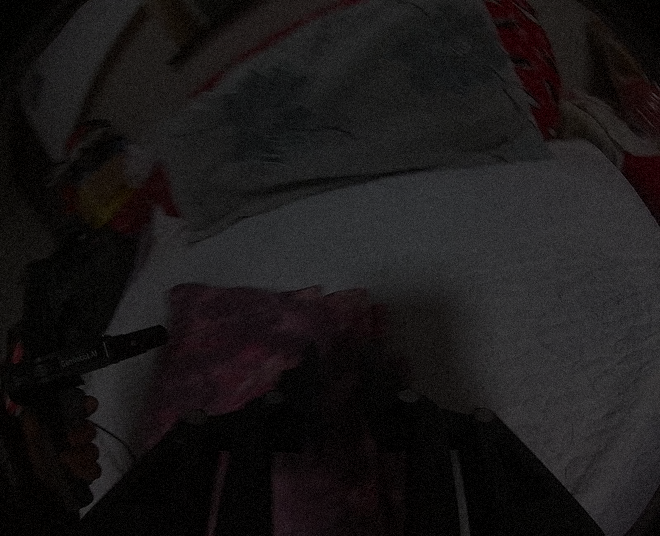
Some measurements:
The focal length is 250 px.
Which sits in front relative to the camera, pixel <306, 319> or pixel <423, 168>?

pixel <306, 319>

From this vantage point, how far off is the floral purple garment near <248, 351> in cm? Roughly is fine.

16

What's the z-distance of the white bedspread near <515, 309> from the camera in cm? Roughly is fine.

14

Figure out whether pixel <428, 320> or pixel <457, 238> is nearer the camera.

pixel <428, 320>

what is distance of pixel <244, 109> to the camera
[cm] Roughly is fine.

28

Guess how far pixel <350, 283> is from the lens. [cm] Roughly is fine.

22

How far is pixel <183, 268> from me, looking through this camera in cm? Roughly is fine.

40

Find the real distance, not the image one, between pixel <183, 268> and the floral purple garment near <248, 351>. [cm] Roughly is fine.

33

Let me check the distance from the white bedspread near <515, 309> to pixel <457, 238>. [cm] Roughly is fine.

8

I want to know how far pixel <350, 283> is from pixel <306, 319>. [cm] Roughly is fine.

6

